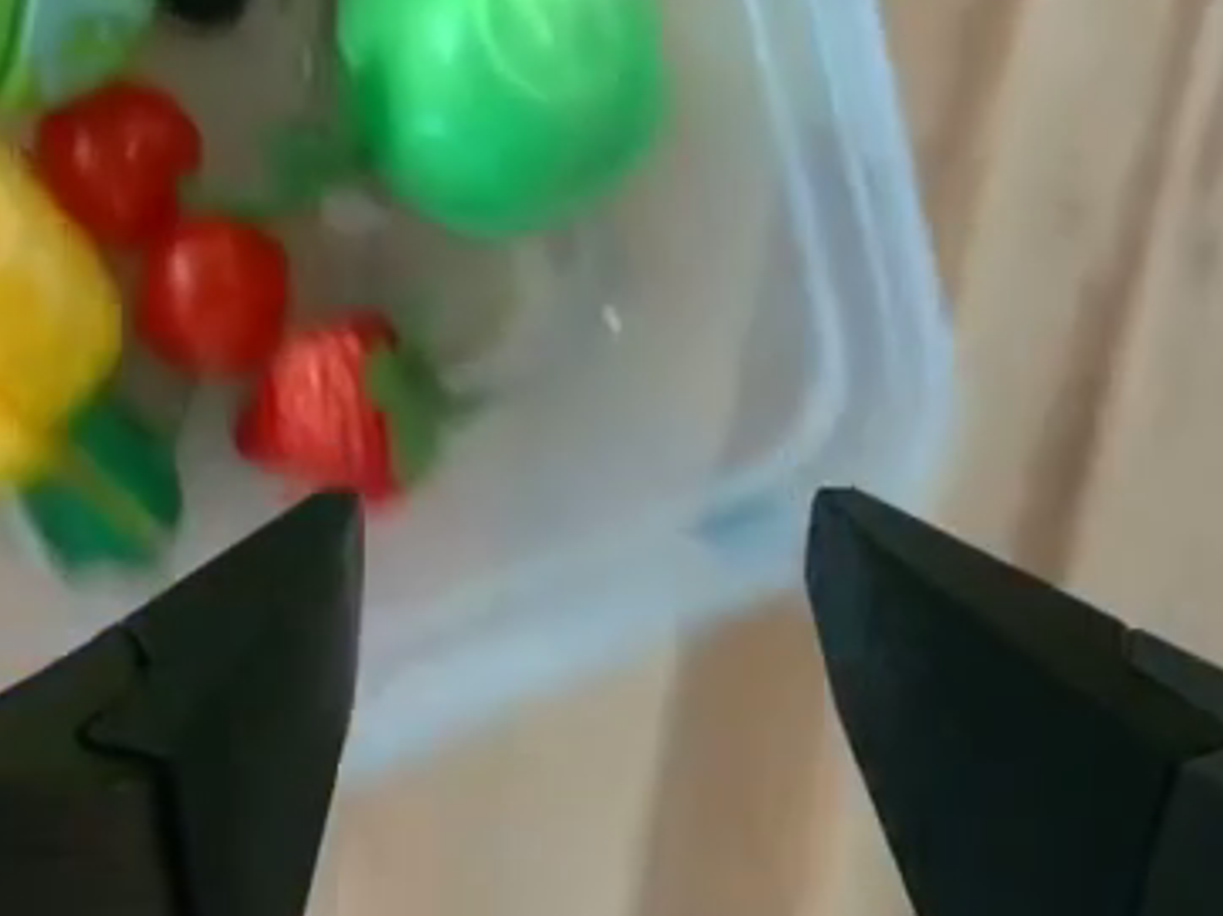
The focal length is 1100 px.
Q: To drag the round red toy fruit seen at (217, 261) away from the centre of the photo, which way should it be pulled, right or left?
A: left
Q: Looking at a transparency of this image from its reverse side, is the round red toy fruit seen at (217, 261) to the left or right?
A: right
